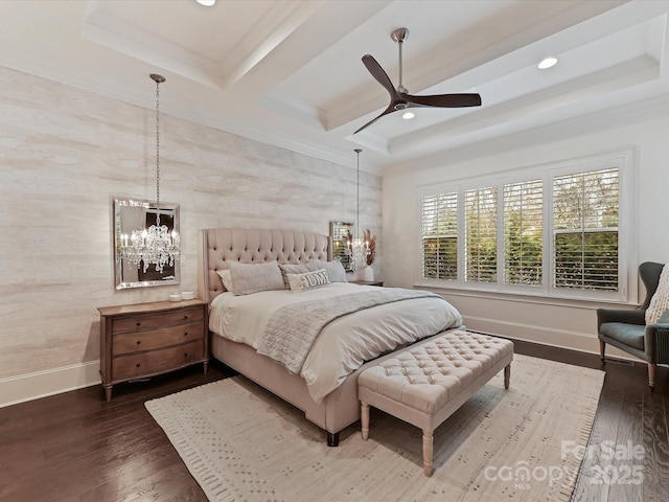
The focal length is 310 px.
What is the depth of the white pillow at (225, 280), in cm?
376.2
